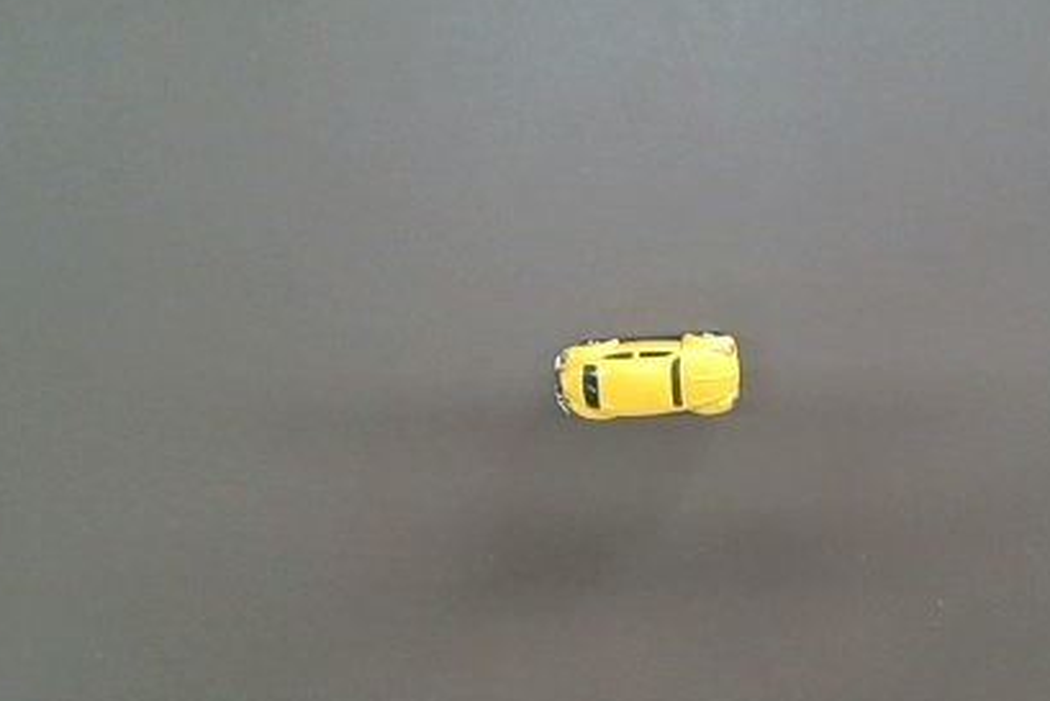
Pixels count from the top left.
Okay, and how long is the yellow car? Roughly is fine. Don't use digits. eleven centimetres
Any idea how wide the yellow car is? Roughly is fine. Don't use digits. four centimetres
